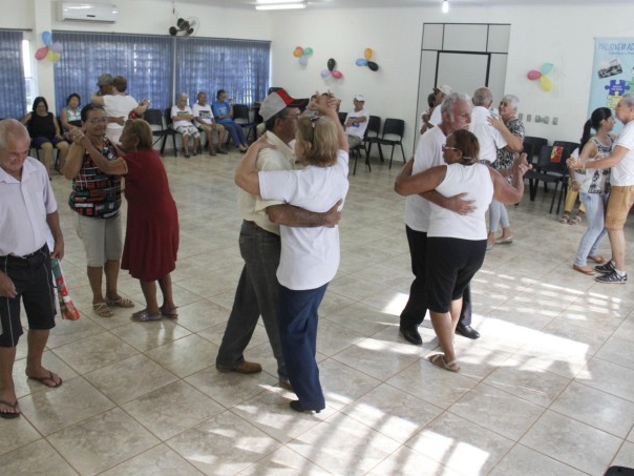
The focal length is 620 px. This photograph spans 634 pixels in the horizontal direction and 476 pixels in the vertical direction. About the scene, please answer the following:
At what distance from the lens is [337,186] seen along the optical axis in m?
2.93

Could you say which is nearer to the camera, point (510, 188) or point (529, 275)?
point (510, 188)

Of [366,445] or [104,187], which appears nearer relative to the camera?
[366,445]

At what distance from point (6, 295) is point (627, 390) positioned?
11.3 feet

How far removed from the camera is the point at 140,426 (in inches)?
123

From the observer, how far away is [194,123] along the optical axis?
37.7ft

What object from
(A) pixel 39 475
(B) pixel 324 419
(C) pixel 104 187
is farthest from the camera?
(C) pixel 104 187

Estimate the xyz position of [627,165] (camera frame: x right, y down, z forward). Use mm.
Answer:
(2663, -622, 5343)

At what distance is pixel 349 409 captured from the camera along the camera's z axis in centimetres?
335

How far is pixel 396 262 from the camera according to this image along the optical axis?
19.2 feet

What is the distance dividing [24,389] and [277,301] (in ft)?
4.92

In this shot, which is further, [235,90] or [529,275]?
[235,90]

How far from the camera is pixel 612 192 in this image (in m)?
5.48

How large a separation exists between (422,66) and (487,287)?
6432mm

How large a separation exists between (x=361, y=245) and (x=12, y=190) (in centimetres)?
397

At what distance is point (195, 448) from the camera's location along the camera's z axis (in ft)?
9.70

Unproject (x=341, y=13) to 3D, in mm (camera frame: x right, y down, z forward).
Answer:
(465, -4243, 11708)

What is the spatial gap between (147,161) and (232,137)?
8343mm

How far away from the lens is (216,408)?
330cm

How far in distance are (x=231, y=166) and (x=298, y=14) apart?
4.00 meters

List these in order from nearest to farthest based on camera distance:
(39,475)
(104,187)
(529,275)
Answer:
(39,475), (104,187), (529,275)

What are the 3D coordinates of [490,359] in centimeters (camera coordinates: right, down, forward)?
(112, 78, 400)

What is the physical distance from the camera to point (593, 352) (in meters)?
4.17
